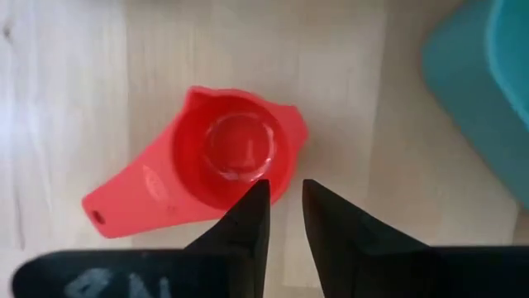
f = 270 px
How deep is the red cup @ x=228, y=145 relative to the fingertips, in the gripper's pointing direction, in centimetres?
Approx. 3.3 centimetres.
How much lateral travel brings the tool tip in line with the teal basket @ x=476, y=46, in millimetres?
For the teal basket @ x=476, y=46: 63 millimetres to the right.
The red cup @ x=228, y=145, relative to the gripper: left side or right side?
The red cup @ x=228, y=145? left.
